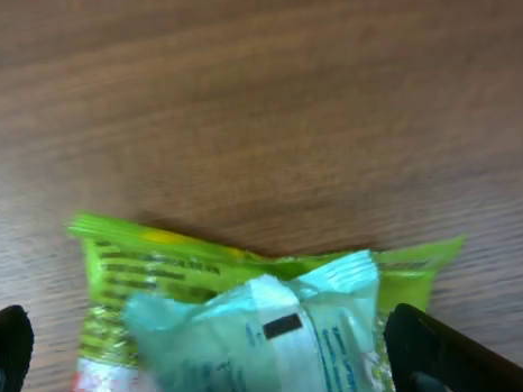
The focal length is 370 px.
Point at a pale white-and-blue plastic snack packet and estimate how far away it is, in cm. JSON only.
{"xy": [275, 340], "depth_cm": 11.1}
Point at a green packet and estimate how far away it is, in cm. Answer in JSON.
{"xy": [144, 258], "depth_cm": 13.7}
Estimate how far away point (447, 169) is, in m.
0.17
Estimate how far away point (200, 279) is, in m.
0.14
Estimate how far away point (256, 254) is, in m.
0.16
